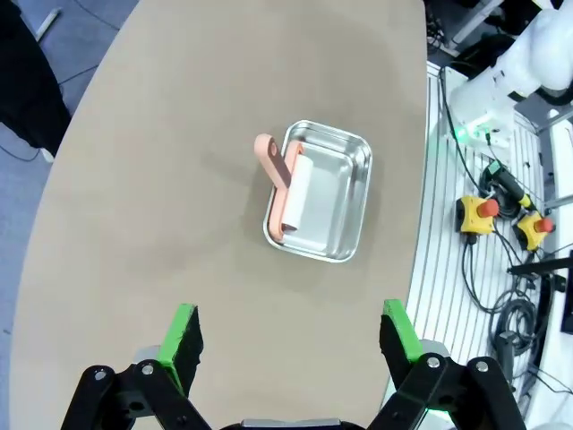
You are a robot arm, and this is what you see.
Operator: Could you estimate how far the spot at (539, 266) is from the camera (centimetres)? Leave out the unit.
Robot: 55.3
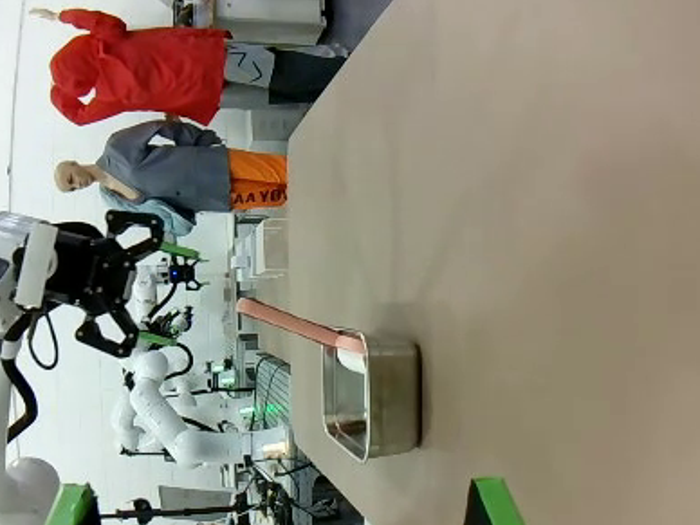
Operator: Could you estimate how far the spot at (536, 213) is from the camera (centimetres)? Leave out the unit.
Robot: 42.4
